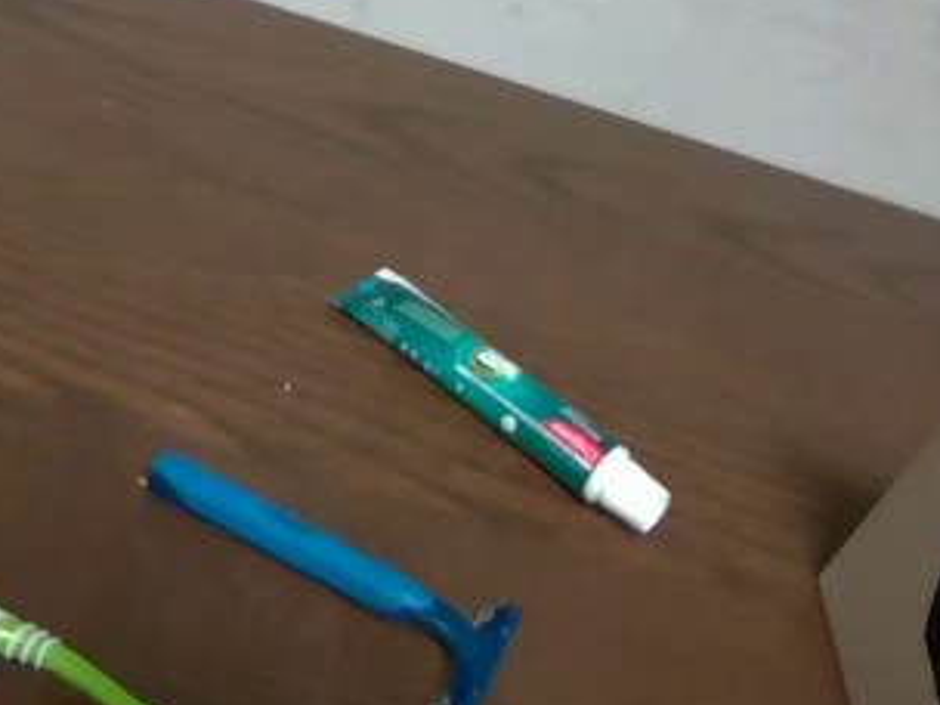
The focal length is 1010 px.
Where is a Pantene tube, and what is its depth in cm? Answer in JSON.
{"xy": [394, 310], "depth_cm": 38.2}
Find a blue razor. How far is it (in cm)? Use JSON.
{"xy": [357, 576], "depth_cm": 27.9}
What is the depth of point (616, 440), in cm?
37.8
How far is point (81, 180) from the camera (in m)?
0.41
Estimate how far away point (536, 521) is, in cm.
33.3
